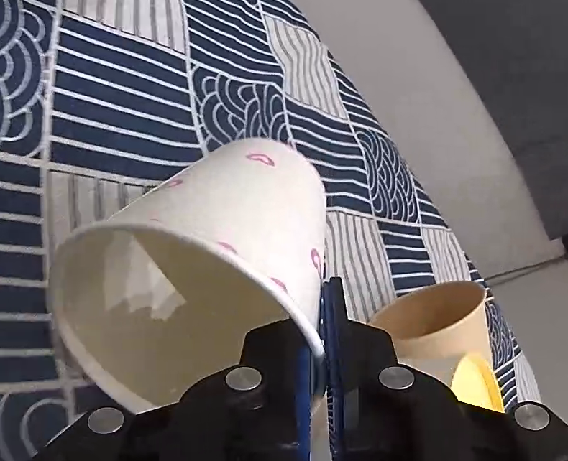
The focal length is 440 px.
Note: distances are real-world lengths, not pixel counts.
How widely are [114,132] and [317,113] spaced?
160mm

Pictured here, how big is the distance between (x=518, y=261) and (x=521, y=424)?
1.068 metres

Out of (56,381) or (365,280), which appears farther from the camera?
(365,280)

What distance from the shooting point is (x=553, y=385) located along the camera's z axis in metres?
0.714

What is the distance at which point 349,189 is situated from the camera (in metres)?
0.285

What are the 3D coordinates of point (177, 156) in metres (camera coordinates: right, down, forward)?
(-0.047, -0.032, 0.188)

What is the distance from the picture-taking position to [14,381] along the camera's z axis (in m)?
0.110

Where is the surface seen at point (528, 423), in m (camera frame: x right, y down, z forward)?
(0.043, 0.036, 0.065)

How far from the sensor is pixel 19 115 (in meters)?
0.136

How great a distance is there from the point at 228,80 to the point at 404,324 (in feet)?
0.576

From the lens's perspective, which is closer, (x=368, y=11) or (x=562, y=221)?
(x=368, y=11)

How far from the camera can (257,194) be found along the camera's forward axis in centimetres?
12.1

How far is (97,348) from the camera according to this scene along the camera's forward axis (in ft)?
0.407

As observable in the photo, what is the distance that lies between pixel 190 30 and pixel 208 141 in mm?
70

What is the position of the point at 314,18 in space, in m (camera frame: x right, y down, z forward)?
(0.060, -0.431, 0.827)

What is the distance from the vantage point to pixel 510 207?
915mm

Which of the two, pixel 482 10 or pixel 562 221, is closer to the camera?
pixel 482 10

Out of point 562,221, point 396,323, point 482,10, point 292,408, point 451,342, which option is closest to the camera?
point 292,408

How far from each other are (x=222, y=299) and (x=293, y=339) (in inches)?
2.13

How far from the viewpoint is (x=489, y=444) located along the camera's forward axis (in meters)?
0.067

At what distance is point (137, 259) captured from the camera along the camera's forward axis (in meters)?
0.141

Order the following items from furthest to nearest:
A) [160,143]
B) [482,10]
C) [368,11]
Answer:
[368,11] → [482,10] → [160,143]

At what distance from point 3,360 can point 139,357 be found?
0.044 m
